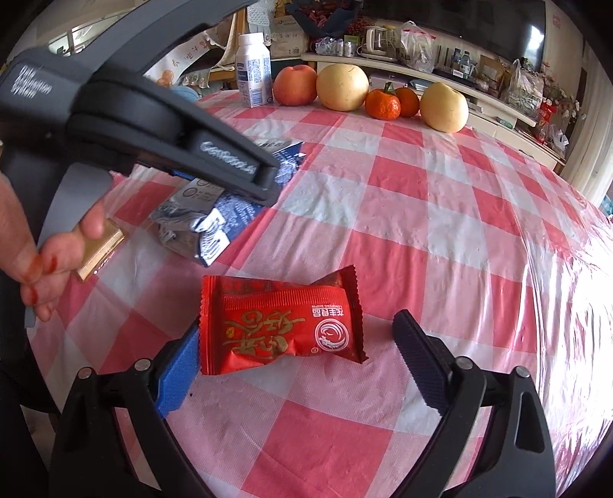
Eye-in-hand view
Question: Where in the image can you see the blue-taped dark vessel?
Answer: There isn't a blue-taped dark vessel in this view.

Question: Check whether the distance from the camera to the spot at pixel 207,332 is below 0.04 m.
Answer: no

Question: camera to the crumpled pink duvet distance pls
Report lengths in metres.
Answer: I can't answer that: there isn't a crumpled pink duvet in the photo.

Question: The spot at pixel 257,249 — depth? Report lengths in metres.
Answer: About 0.147 m.

